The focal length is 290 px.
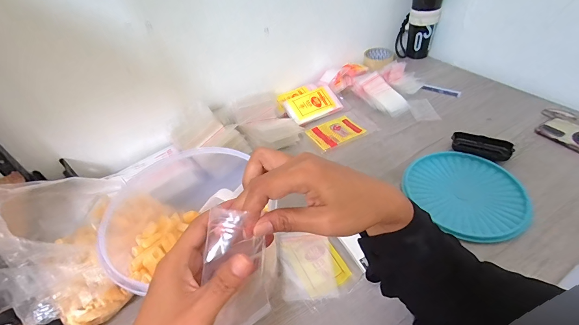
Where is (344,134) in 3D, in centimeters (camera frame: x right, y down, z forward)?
(13.3, -6.8, 70.8)

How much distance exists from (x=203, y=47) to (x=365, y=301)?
581mm

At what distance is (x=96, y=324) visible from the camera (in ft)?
1.38

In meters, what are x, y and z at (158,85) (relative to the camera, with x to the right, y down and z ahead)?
(-0.272, -0.159, 0.611)

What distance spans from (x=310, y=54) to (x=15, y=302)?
2.613 ft

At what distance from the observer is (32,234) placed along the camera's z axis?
0.45m

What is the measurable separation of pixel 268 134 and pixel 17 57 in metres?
0.45

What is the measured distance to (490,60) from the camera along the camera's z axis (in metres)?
0.88

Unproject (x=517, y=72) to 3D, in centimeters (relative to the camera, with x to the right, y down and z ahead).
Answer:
(65.9, -26.2, 85.0)

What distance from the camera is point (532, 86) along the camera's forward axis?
34.17 inches

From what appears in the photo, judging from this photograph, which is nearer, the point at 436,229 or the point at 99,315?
the point at 436,229

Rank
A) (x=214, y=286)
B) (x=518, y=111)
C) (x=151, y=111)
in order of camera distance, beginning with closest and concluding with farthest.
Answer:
(x=214, y=286) < (x=151, y=111) < (x=518, y=111)

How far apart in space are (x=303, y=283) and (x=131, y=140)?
493 mm

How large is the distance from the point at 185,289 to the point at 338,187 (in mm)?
139

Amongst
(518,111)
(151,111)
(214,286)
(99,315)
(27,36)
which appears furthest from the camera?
(518,111)

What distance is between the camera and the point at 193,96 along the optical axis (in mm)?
648

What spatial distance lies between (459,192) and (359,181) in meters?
0.42

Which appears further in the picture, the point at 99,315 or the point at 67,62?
the point at 67,62

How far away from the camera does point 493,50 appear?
82.6 cm

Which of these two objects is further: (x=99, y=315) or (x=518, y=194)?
(x=518, y=194)

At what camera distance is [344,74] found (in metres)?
0.85

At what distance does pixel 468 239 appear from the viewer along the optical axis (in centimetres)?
48.0

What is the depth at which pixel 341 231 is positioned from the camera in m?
0.24
